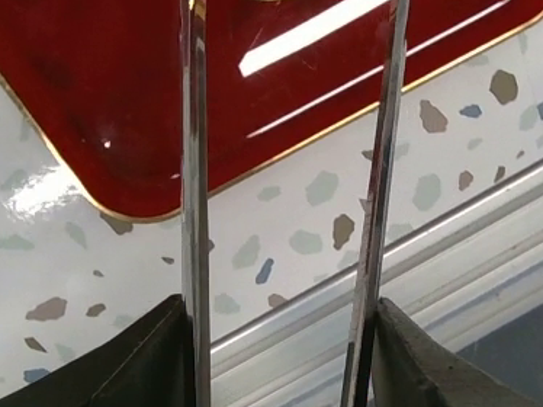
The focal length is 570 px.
Operator: Which half of the photo could be discarded by mistake without losing the part of the red tray at [55, 34], right or left?
Robot: Right.
Operator: Stitching this image onto the left end of a panorama, would the red tray at [55, 34] sit nearer the stitch line than the far edge?
Robot: No.
